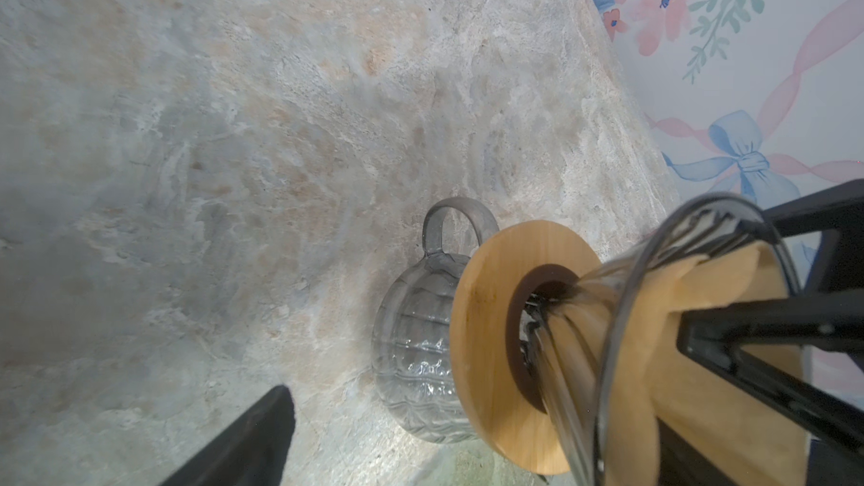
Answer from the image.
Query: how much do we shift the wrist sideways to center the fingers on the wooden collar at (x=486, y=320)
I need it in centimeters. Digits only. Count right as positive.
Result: +1.5
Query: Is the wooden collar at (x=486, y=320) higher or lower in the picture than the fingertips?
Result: higher
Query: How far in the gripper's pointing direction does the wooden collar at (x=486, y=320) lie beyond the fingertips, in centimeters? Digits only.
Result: 3.7
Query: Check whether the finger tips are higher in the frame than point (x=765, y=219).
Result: no
